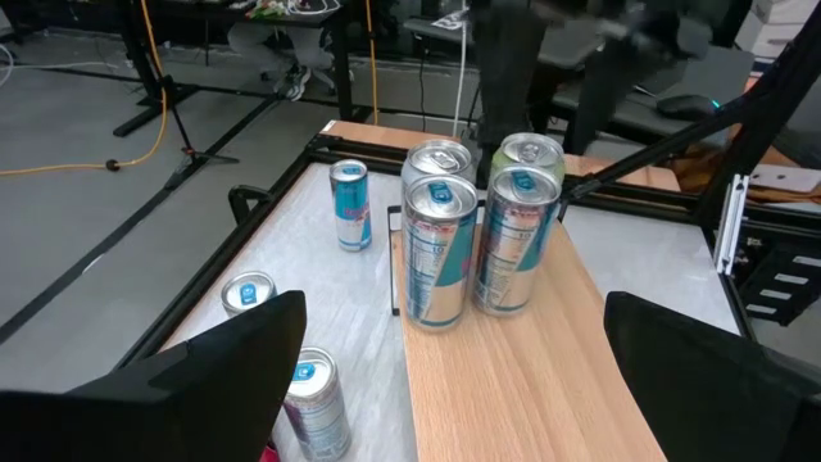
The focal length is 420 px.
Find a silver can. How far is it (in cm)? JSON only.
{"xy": [249, 289], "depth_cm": 41.8}
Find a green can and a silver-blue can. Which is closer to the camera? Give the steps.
Green can: at (531, 149), depth: about 34.1 cm
Silver-blue can: at (349, 171), depth: about 57.6 cm
Depths: 34.1 < 57.6
Closer to the camera: green can
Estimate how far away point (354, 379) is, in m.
0.494
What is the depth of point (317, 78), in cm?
297.4
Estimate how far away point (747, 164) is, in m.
0.620
